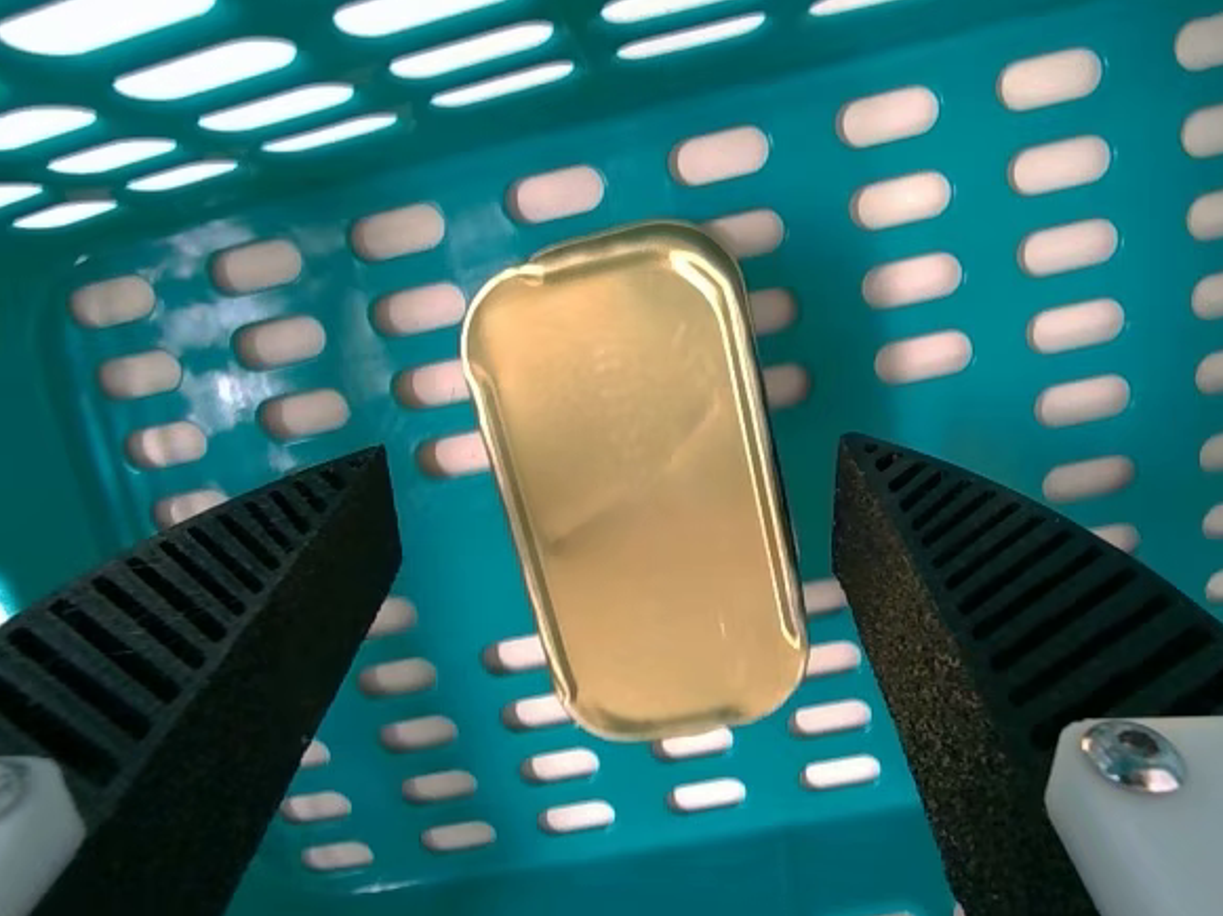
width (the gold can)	5 cm
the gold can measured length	10 cm
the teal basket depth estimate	18 cm
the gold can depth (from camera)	14 cm
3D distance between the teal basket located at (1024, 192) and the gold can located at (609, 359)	10 cm
